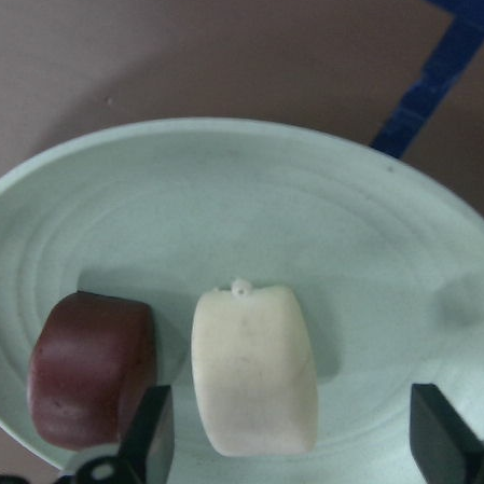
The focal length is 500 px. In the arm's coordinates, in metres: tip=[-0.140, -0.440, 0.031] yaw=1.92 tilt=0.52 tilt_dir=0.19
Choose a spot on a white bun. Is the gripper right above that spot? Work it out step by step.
White bun: at (254, 367)
Where the gripper would land: (289, 406)
Offset right in the image ≈ -0.011 m
Offset up in the image ≈ 0.019 m
Image right, in the arm's axes = (cos(yaw), sin(yaw)) = (cos(1.92), sin(1.92)) = (-0.342, 0.940)
Image up, in the arm's axes = (-sin(yaw), cos(yaw)) = (-0.940, -0.342)
Move = offset right × image right + offset up × image up = -0.011 × (-0.342, 0.940) + 0.019 × (-0.940, -0.342) = (-0.014, -0.017) m
Target = tip + move = (-0.140, -0.440) + (-0.014, -0.017) = (-0.154, -0.457) m
Length of the move = √((-0.014)² + (-0.017)²) = 0.022 m
Lined up (within 0.02 m)? 0.022 ≥ 0.02, so no
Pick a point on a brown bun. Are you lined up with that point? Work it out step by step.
Brown bun: at (87, 364)
Where the gripper would land: (289, 406)
Offset right in the image ≈ -0.066 m
Offset up in the image ≈ 0.011 m
Image right, in the arm's axes = (cos(yaw), sin(yaw)) = (cos(1.92), sin(1.92)) = (-0.342, 0.940)
Image up, in the arm's axes = (-sin(yaw), cos(yaw)) = (-0.940, -0.342)
Move = offset right × image right + offset up × image up = -0.066 × (-0.342, 0.940) + 0.011 × (-0.940, -0.342) = (0.012, -0.066) m
Target = tip + move = (-0.140, -0.440) + (0.012, -0.066) = (-0.128, -0.506) m
Length of the move = √(0.012² + (-0.066)²) = 0.067 m
Lined up (within 0.02 m)? 0.067 ≥ 0.02, so no
